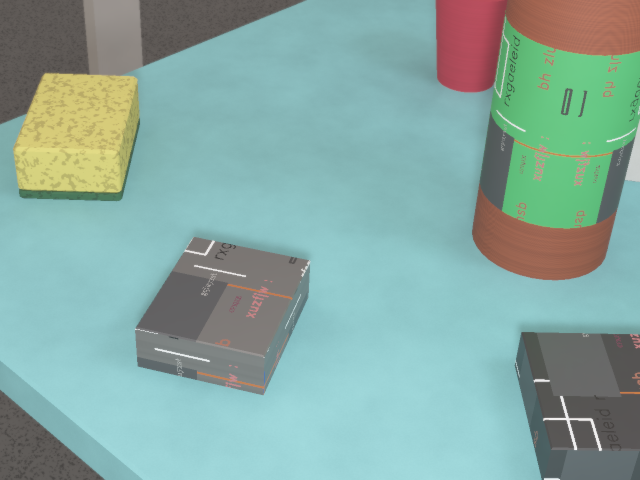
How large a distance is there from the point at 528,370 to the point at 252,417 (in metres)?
0.149

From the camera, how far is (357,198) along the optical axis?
2.488 feet

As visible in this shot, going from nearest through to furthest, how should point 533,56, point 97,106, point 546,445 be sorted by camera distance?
point 546,445
point 533,56
point 97,106

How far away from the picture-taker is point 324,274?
0.689 metres

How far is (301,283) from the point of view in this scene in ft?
2.101

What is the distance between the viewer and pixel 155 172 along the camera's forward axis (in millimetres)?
773

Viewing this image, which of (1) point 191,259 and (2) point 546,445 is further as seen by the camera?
(1) point 191,259

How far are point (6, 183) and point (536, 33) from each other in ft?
1.209

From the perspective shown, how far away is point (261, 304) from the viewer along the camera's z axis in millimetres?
617

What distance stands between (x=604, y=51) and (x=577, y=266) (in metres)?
0.149

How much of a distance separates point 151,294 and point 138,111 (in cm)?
19.6

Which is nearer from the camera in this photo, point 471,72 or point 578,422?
point 578,422

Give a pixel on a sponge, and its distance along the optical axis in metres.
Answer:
(78, 138), 0.730 metres

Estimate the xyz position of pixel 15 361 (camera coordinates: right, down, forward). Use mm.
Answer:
(-168, 67, 614)

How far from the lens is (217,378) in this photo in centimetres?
60.2

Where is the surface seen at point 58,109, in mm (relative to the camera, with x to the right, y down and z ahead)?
(-178, -89, 759)

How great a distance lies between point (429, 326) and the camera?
653mm

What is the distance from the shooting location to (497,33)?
0.854 m
